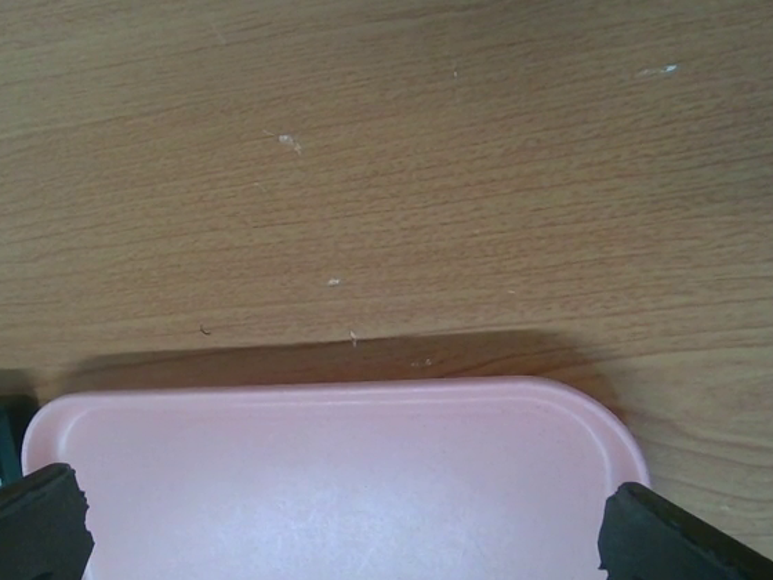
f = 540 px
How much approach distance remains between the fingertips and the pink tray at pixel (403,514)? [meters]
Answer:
0.07 m
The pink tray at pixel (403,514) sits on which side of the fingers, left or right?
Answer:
right
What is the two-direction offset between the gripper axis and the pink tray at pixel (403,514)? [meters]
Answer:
right by 0.02 m, then down by 0.07 m
